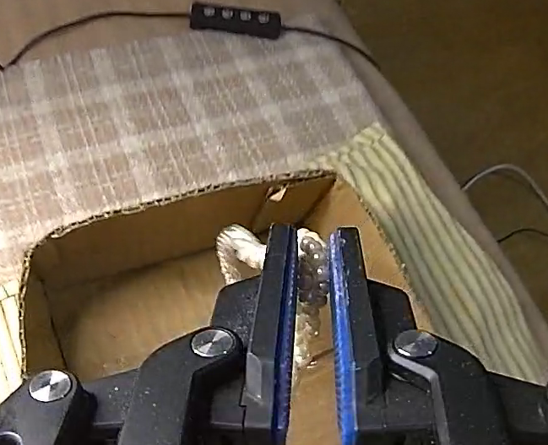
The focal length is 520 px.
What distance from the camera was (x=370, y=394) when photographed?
0.078 metres

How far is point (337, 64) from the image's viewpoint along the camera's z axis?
0.377m

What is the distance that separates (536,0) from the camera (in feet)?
3.660

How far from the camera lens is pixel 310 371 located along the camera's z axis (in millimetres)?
275

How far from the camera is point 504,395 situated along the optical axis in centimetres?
7.4

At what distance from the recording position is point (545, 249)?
78.5cm

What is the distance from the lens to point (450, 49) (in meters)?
0.938

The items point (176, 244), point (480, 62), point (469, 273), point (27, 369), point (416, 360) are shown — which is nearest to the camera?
point (416, 360)

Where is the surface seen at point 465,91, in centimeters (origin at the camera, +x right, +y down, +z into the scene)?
(35.5, -23.3, 89.4)

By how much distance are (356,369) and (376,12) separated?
0.967 metres

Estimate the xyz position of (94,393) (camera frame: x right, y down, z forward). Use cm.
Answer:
(-2.9, 2.9, 7.9)

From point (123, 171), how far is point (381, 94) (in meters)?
0.211

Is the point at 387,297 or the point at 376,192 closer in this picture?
the point at 387,297

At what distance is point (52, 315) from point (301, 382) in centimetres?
13.4

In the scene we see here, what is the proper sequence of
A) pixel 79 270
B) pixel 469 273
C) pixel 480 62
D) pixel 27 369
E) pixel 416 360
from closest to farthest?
pixel 416 360
pixel 27 369
pixel 79 270
pixel 469 273
pixel 480 62

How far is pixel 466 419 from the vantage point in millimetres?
67

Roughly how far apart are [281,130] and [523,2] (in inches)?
41.94

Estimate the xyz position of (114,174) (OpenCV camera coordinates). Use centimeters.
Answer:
(-9.5, -2.6, 30.1)

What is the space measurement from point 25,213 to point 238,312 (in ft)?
0.740

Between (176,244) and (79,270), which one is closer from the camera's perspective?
(79,270)

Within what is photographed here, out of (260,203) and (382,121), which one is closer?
(260,203)

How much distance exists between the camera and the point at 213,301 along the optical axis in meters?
0.277

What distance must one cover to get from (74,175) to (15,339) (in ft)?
0.341
